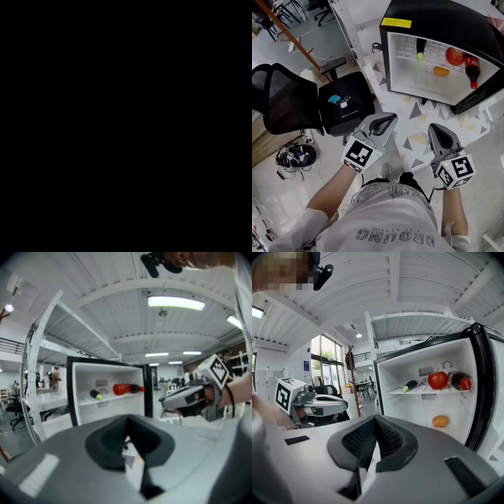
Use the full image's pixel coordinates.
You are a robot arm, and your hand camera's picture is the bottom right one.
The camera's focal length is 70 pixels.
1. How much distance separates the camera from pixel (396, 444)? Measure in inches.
2.4
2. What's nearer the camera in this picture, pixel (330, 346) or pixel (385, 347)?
pixel (385, 347)
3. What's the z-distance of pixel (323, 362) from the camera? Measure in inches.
150.8
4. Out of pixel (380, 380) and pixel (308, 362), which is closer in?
pixel (380, 380)
